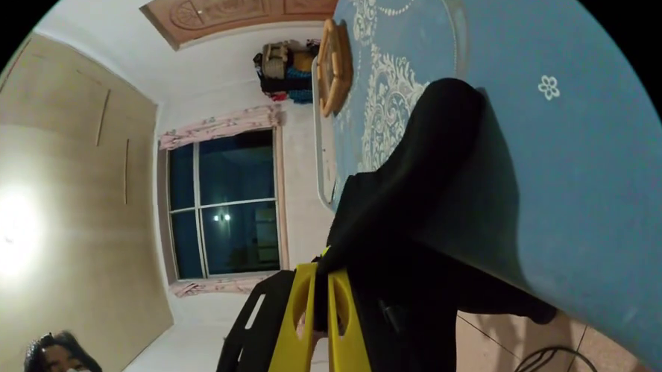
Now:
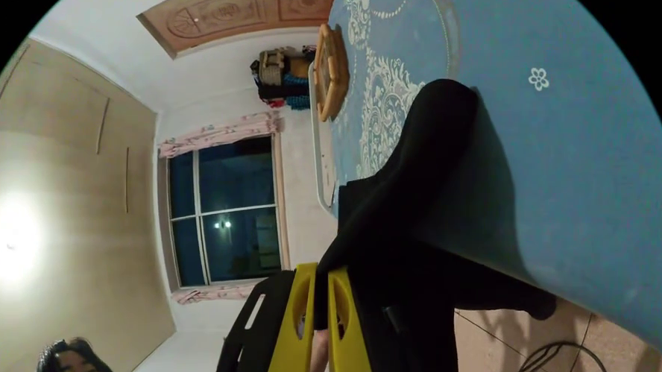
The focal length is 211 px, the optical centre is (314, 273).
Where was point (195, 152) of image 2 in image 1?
[196, 144]
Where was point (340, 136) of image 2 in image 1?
[342, 133]
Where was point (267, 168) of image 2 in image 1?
[268, 161]
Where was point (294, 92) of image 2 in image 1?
[297, 85]
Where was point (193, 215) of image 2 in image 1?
[192, 208]
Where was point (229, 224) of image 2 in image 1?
[228, 217]
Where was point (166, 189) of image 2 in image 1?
[166, 181]
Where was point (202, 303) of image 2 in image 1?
[200, 295]
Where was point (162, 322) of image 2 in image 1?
[160, 315]
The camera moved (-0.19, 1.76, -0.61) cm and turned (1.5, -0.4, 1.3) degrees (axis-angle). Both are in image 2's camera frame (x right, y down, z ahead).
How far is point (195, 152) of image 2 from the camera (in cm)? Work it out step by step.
In image 1: (196, 144)
Lens distortion: too large to triangulate
Estimated depth ≈ 471.5 cm
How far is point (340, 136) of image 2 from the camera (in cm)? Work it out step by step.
In image 1: (342, 133)
Lens distortion: too large to triangulate
Estimated depth ≈ 139.1 cm
